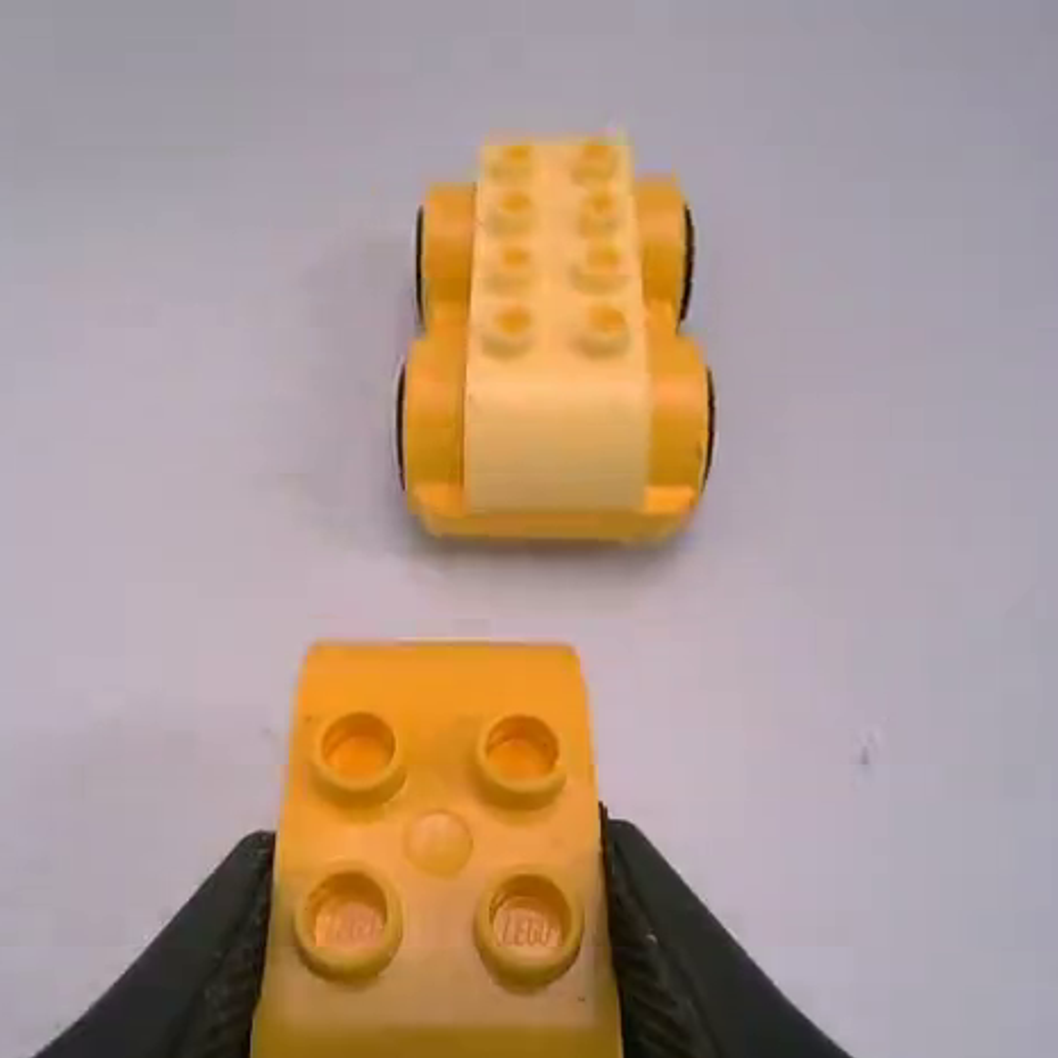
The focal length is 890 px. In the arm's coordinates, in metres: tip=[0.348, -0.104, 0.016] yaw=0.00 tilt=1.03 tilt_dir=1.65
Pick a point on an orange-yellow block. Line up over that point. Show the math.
Orange-yellow block: pixel (440, 751)
Where the gripper would land: (440, 877)
Offset right in the picture ≈ 0.001 m
Offset up in the picture ≈ 0.010 m
Picture right, in the arm's axes = (cos(yaw), sin(yaw)) = (cos(0.00), sin(0.00)) = (1.000, 0.000)
Picture up, in the arm's axes = (-sin(yaw), cos(yaw)) = (0.000, 1.000)
Move = offset right × picture right + offset up × picture up = 0.001 × (1.000, 0.000) + 0.010 × (0.000, 1.000) = (0.001, 0.010) m
Target = tip + move = (0.348, -0.104) + (0.001, 0.010) = (0.349, -0.094) m
Length of the move = √(0.001² + 0.010²) = 0.010 m
Lined up before moving (within 0.02 m)? 0.010 < 0.02, so yes
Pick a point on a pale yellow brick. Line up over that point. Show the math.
Pale yellow brick: pixel (556, 456)
Where the gripper would land: (440, 877)
Offset right in the picture ≈ 0.017 m
Offset up in the picture ≈ 0.076 m
Picture right, in the arm's axes = (cos(yaw), sin(yaw)) = (cos(0.00), sin(0.00)) = (1.000, 0.000)
Picture up, in the arm's axes = (-sin(yaw), cos(yaw)) = (0.000, 1.000)
Move = offset right × picture right + offset up × picture up = 0.017 × (1.000, 0.000) + 0.076 × (0.000, 1.000) = (0.017, 0.076) m
Target = tip + move = (0.348, -0.104) + (0.017, 0.076) = (0.365, -0.028) m
Length of the move = √(0.017² + 0.076²) = 0.078 m
Lined up before moving (within 0.02 m)? 0.078 ≥ 0.02, so no
